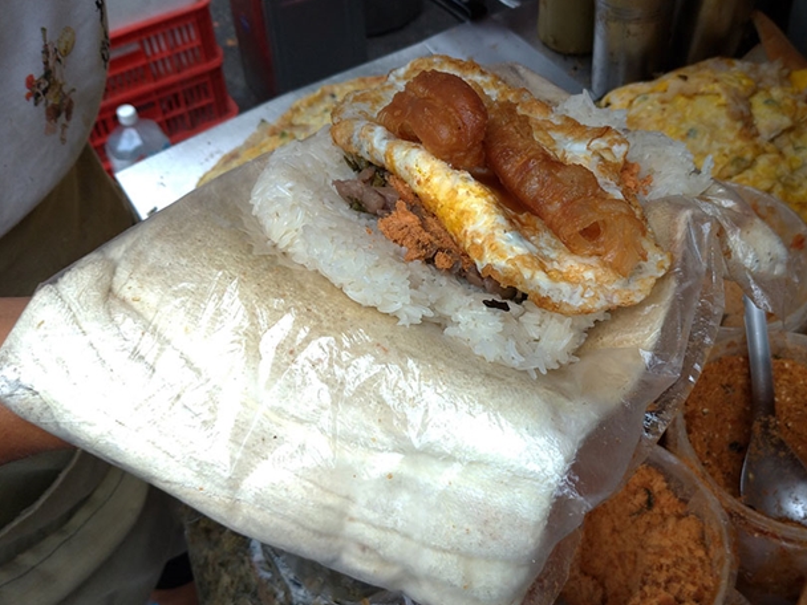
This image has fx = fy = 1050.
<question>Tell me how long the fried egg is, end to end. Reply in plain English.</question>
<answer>Probably 5.1 in.</answer>
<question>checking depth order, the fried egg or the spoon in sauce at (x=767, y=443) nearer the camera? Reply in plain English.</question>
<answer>The nearer one is the fried egg.</answer>
